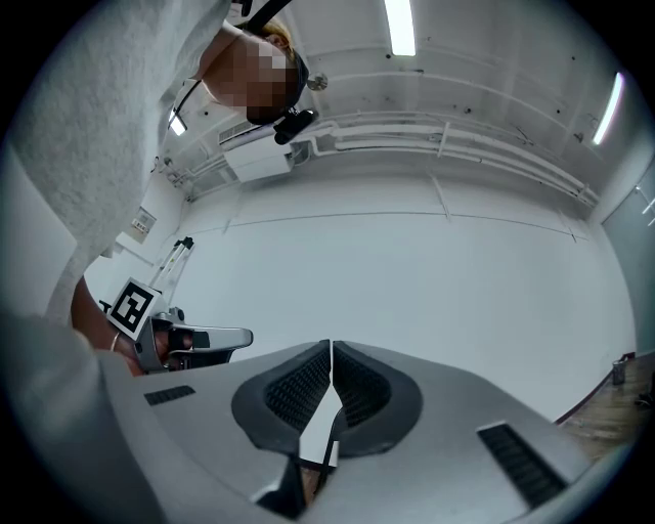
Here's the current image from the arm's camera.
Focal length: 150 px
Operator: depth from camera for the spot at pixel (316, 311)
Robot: 107.7 centimeters.
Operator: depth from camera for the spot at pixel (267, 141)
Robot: 140.9 centimeters.
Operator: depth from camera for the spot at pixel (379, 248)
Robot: 120.0 centimeters.
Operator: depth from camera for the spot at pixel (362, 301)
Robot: 104.2 centimeters.
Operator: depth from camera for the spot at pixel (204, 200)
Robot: 238.7 centimeters.
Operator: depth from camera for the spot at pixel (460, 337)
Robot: 77.8 centimeters.
